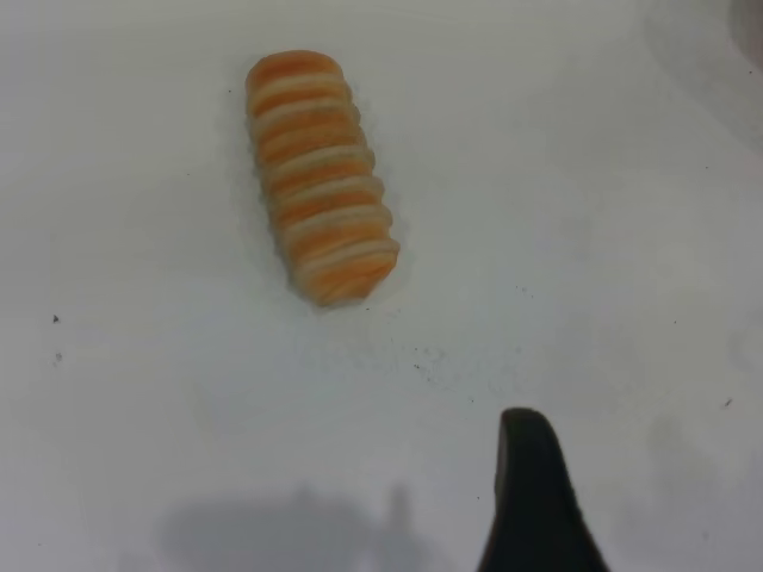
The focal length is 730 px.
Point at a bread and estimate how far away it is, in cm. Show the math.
Location: (318, 178)
Edges: (286, 53), (352, 301)
Size in pixels = √((352 - 286)² + (301 - 53)²) = 257 px
Actual size ≈ 12.4 cm
Distance from the camera = focal length × actual size / size in pixels = 730 × 12.4 / 257 = 35.2 cm
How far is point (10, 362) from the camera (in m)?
0.34
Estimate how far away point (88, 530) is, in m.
0.32
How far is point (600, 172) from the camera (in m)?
0.42
